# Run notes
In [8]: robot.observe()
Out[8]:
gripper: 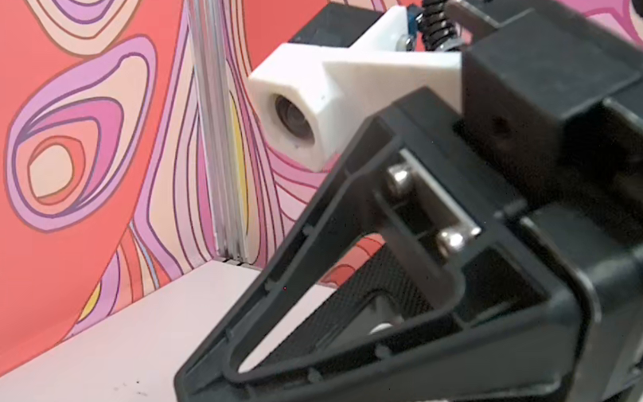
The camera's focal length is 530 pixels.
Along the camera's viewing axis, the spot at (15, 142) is 0.575 m out.
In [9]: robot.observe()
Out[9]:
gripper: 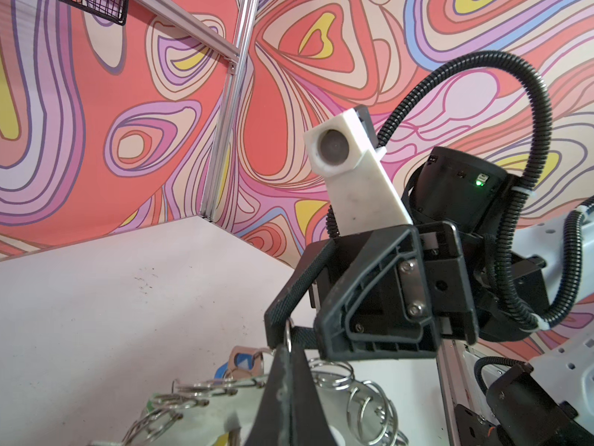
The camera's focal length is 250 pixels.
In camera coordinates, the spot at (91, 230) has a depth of 0.530 m.
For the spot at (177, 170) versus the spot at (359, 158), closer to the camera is the spot at (359, 158).
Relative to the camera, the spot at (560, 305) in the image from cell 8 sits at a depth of 0.094 m.
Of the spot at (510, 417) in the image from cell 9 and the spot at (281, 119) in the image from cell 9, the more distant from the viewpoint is the spot at (281, 119) in the image from cell 9.
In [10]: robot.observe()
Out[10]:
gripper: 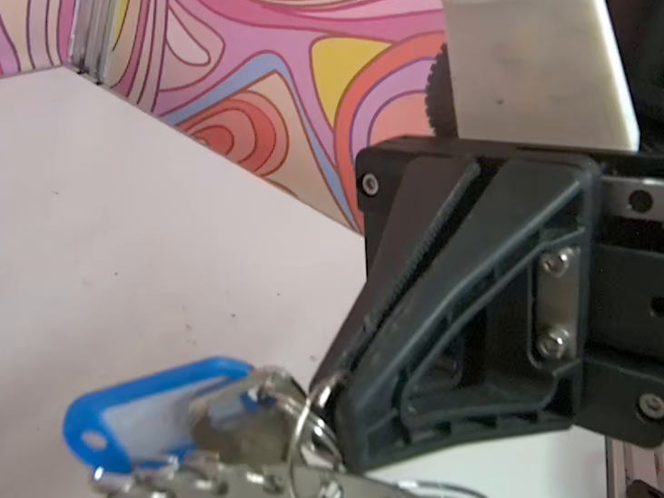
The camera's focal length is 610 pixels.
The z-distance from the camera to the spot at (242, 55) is 0.741 m.
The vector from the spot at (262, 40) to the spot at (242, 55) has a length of 0.035 m.
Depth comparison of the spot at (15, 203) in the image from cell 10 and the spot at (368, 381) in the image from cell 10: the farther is the spot at (15, 203) in the image from cell 10.
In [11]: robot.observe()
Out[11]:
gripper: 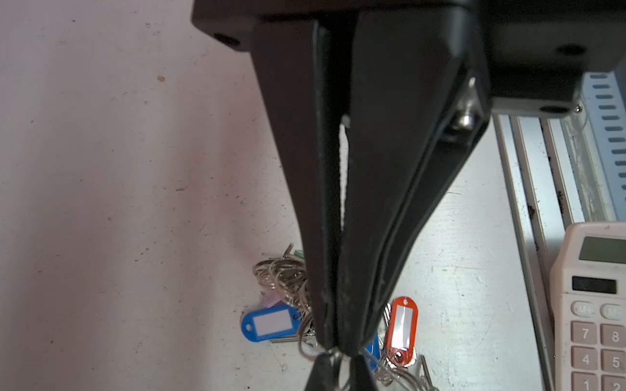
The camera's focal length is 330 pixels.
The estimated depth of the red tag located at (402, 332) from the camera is 0.253 m.
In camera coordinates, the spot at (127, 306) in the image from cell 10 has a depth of 0.467 m.
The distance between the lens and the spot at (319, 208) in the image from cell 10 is 0.777 m.
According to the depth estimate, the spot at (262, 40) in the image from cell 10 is 0.722 m from the camera.
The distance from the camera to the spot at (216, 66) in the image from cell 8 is 0.787 m.
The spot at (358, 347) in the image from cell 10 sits 0.124 m from the camera.
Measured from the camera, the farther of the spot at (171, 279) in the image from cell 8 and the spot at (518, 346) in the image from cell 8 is the spot at (171, 279) in the image from cell 8.
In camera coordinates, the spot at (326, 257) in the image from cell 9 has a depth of 0.159 m.
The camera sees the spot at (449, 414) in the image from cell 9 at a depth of 0.416 m.
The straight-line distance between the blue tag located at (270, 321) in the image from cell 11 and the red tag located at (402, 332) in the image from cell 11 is 0.105 m.
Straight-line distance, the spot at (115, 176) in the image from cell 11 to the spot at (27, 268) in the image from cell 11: 0.094 m.
